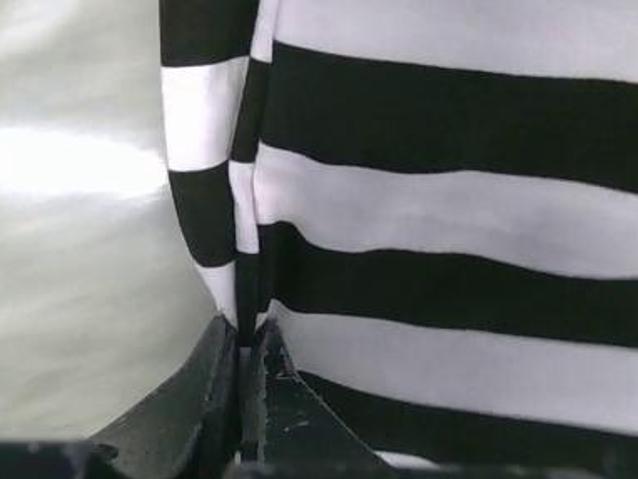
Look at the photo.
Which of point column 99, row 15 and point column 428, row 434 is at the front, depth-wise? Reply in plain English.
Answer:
Point column 99, row 15 is the nearer one.
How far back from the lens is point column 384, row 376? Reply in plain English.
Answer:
I'd say 0.146 metres.
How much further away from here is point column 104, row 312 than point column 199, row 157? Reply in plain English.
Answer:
It's 0.022 metres deeper.
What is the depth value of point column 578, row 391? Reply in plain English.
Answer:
About 0.144 metres.
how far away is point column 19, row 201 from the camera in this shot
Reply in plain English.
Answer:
Around 0.137 metres.
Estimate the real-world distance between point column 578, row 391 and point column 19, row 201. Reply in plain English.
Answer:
About 0.128 metres.
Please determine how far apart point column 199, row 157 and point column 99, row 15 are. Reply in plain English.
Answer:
About 0.033 metres, straight-line.
